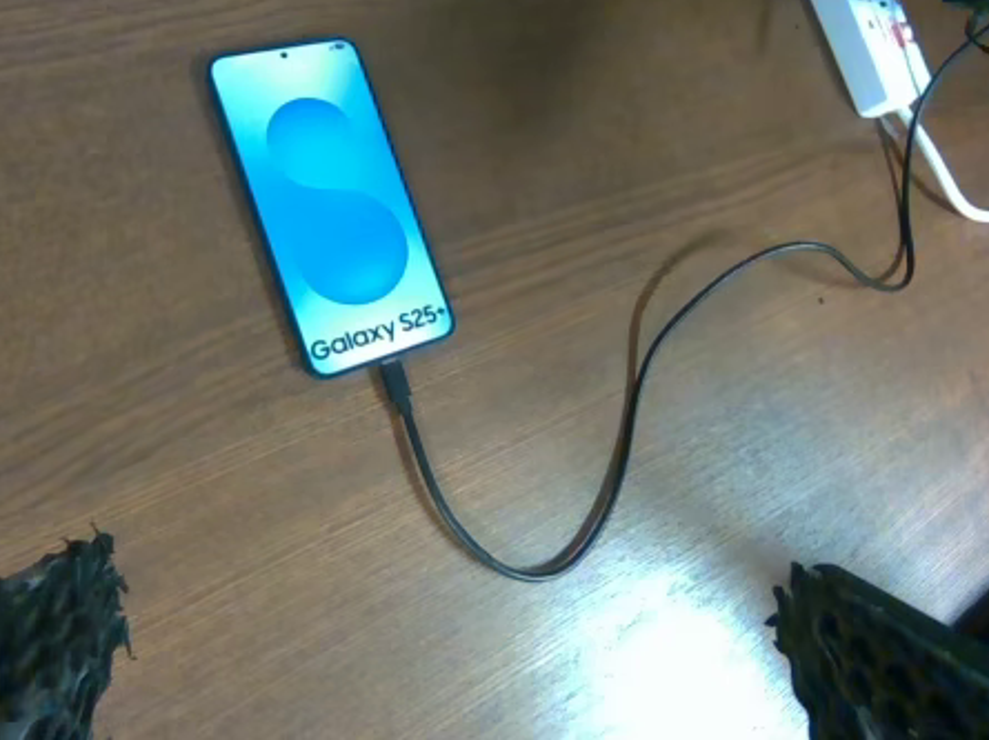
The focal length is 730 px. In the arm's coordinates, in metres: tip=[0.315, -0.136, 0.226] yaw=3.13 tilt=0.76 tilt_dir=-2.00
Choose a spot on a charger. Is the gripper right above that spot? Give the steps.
Charger: at (516, 574)
Where the gripper would land: (258, 532)
Offset right in the picture ~ 0.124 m
Offset up in the picture ~ -0.021 m
Picture right, in the arm's axes = (cos(yaw), sin(yaw)) = (cos(3.13), sin(3.13)) = (-1.000, 0.012)
Picture up, in the arm's axes = (-sin(yaw), cos(yaw)) = (-0.012, -1.000)
Move = offset right * picture right + offset up * picture up = 0.124 * (-1.000, 0.012) + (-0.021) * (-0.012, -1.000) = (-0.124, 0.022) m
Target = tip + move = (0.315, -0.136) + (-0.124, 0.022) = (0.191, -0.114) m
Distance to move = sqrt((-0.124)**2 + 0.022**2) = 0.126 m
Lined up (within 0.02 m)? 0.126 >= 0.02, so no
